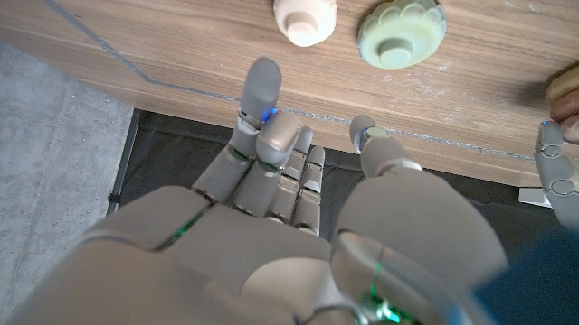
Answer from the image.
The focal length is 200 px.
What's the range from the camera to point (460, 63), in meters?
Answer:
I'd say 0.195 meters.
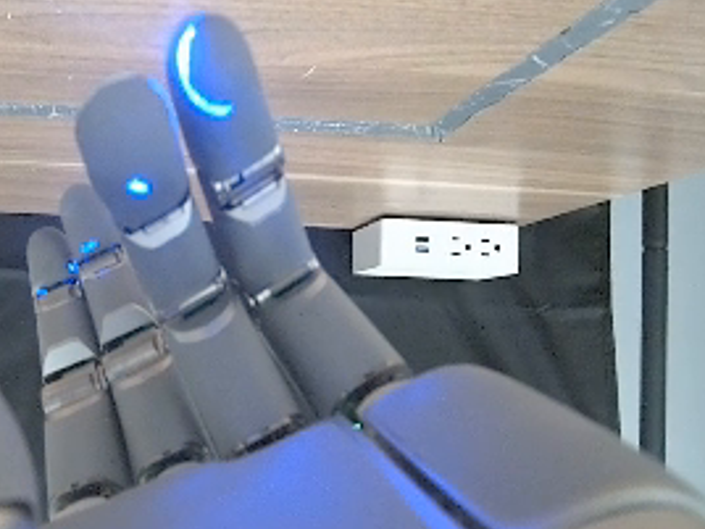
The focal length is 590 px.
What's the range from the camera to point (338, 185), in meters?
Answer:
I'd say 0.496 meters.
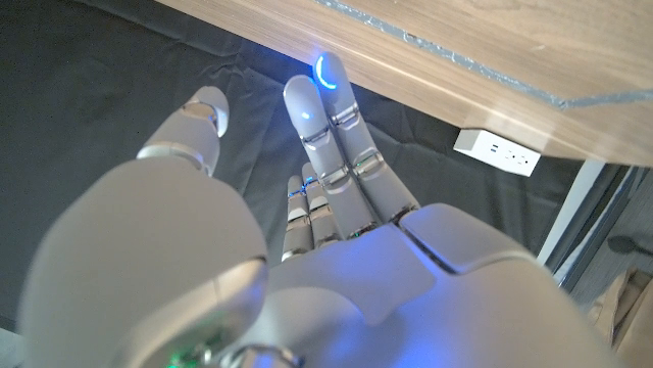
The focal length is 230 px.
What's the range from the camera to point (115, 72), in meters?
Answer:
I'd say 0.476 meters.
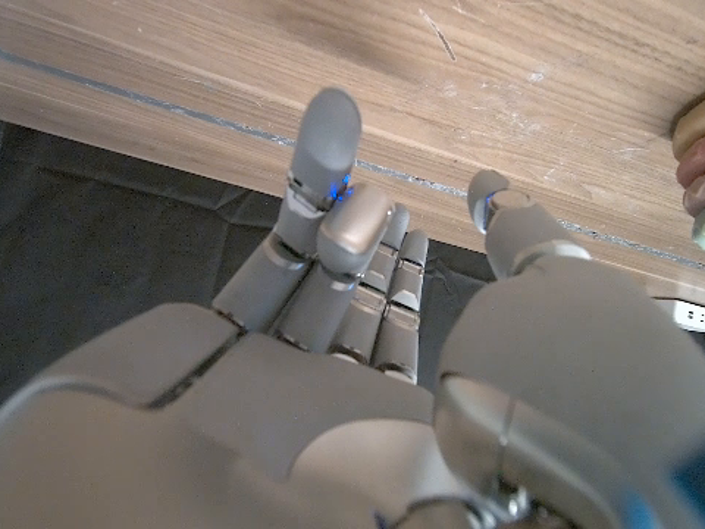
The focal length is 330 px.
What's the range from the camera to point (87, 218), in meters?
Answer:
I'd say 0.579 meters.
